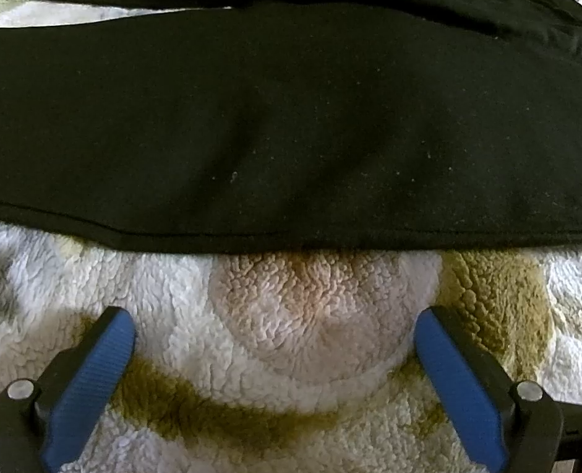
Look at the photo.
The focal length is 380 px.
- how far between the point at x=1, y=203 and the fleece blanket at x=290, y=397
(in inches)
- Looks like 5.1 inches.
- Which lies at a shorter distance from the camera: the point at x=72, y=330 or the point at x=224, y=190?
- The closer one is the point at x=72, y=330.
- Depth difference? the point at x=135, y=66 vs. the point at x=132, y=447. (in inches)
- The point at x=135, y=66 is farther by 3.3 inches.
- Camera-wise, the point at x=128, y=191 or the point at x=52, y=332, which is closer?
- The point at x=52, y=332.
